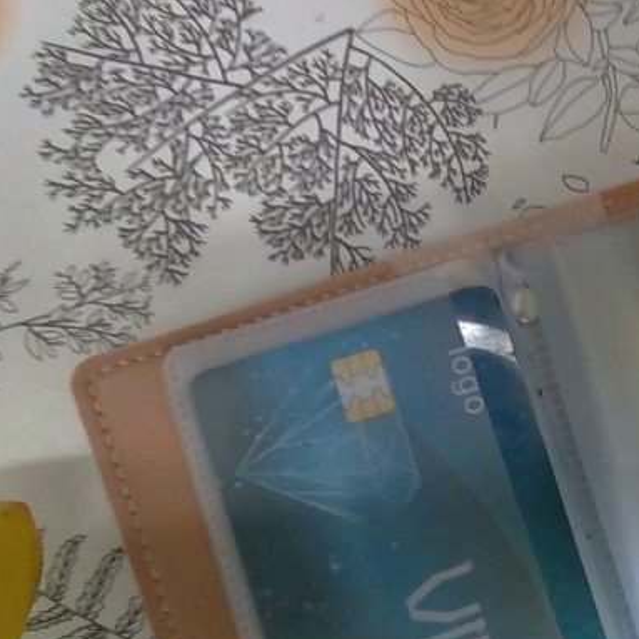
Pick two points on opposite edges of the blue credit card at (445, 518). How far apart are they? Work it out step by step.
Actual span ≈ 5.5 cm
Opposite edges: (247, 581), (556, 484)
Span in the image = sqrt((556 - 247)^2 + (581 - 484)^2) = 324 px
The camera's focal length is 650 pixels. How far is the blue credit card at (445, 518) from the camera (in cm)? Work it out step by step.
Distance = focal length * actual span / span in the image = 650 * 5.5 / 324 = 11.0 cm
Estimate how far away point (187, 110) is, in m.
0.121
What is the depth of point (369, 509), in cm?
10.7
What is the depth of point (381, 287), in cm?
11.6
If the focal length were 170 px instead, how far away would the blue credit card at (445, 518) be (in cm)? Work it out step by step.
Distance = focal length * actual span / span in the image = 170 * 5.5 / 324 = 2.9 cm
